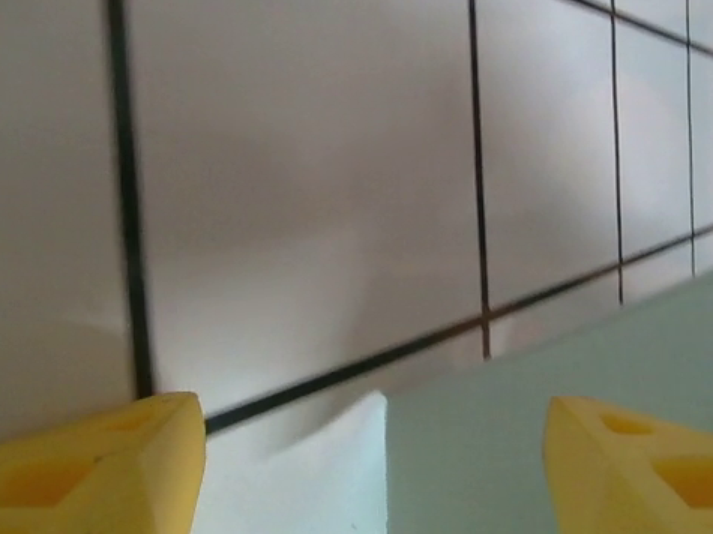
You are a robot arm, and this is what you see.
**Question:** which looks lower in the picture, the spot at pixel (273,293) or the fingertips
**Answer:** In the picture, the fingertips appear lower than the spot at pixel (273,293).

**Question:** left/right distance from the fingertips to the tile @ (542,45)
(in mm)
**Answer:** Roughly 55 millimeters right for the tile @ (542,45).

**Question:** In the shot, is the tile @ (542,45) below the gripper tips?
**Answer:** No.

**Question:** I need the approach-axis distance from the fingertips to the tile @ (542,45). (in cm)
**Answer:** The tile @ (542,45): 12.6 centimeters.

